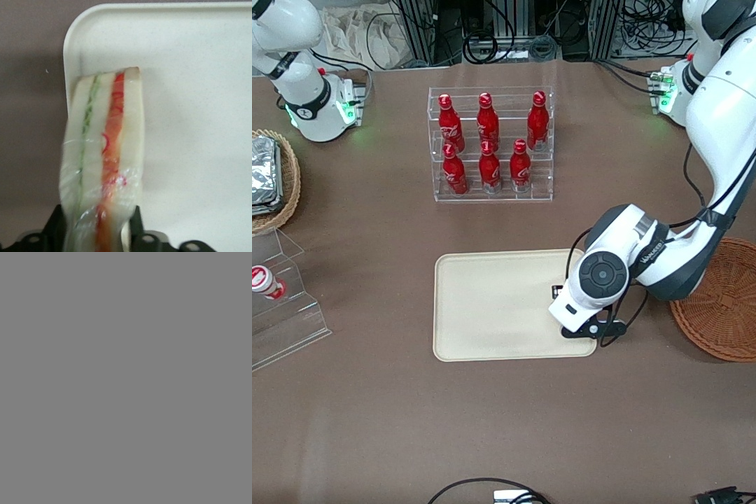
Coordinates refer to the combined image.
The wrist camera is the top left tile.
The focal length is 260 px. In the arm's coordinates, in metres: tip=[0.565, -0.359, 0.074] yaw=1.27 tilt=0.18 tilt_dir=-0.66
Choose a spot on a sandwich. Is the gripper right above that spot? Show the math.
Sandwich: at (103, 152)
Where the gripper would land: (99, 217)
Error right in the picture ≈ 0.005 m
Error up in the picture ≈ 0.048 m
Picture right, in the arm's axes = (cos(yaw), sin(yaw)) = (cos(1.27), sin(1.27)) = (0.296, 0.955)
Picture up, in the arm's axes = (-sin(yaw), cos(yaw)) = (-0.955, 0.296)
Move = error right * picture right + error up * picture up = 0.005 * (0.296, 0.955) + 0.048 * (-0.955, 0.296) = (-0.044, 0.019) m
Target = tip + move = (0.565, -0.359) + (-0.044, 0.019) = (0.521, -0.340) m
Distance to move = sqrt((-0.044)^2 + 0.019^2) = 0.048 m
Lined up (within 0.02 m)? 0.048 >= 0.02, so no
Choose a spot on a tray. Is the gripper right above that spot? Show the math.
Tray: at (234, 106)
Where the gripper would land: (99, 217)
Error right in the picture ≈ 0.104 m
Error up in the picture ≈ 0.057 m
Picture right, in the arm's axes = (cos(yaw), sin(yaw)) = (cos(1.27), sin(1.27)) = (0.296, 0.955)
Picture up, in the arm's axes = (-sin(yaw), cos(yaw)) = (-0.955, 0.296)
Move = error right * picture right + error up * picture up = 0.104 * (0.296, 0.955) + 0.057 * (-0.955, 0.296) = (-0.024, 0.116) m
Target = tip + move = (0.565, -0.359) + (-0.024, 0.116) = (0.541, -0.243) m
Distance to move = sqrt((-0.024)^2 + 0.116^2) = 0.118 m
Lined up (within 0.02 m)? 0.118 >= 0.02, so no
